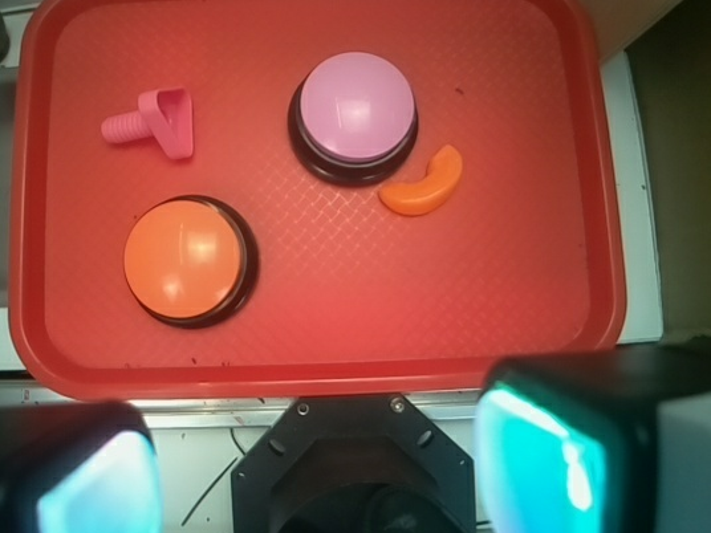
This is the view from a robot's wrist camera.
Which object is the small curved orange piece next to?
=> The small curved orange piece is next to the round pink button.
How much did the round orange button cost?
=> Can't tell from the photo.
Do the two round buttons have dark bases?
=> Yes, both round buttons have dark bases.
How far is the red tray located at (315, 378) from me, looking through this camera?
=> That's 27.8 cm.
